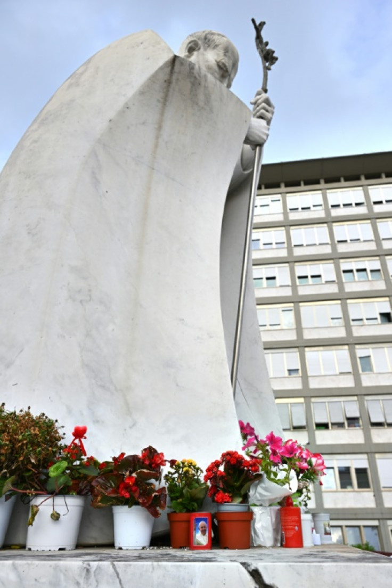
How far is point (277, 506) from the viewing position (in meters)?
2.20

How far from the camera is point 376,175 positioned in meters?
27.4

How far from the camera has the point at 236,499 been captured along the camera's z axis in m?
2.04

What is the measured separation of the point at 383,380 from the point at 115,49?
67.4 feet

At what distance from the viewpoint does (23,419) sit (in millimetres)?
1904

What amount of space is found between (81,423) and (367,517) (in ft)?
64.8

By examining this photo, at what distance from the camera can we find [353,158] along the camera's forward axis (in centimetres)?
2711

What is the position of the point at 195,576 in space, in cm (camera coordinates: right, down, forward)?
(0, 68, 120)

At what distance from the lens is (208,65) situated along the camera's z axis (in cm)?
446

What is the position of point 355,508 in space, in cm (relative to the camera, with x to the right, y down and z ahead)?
(612, 825, 1914)

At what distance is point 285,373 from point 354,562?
2133cm

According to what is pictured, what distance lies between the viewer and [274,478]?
2215 mm

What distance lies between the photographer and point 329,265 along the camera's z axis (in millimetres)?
24734

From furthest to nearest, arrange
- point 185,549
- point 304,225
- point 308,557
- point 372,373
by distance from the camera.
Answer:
point 304,225 > point 372,373 > point 185,549 > point 308,557

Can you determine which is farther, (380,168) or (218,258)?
(380,168)

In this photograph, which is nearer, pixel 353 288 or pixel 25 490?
pixel 25 490

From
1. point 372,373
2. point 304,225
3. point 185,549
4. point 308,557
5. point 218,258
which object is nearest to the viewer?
point 308,557

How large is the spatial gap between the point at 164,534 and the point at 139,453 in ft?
1.23

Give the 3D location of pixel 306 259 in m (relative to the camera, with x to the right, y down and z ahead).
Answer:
(5.52, -1.74, 24.92)

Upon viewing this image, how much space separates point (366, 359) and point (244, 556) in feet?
72.6

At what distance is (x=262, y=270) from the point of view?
2506cm

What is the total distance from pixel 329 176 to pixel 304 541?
89.5 ft

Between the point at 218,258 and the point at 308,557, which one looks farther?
the point at 218,258
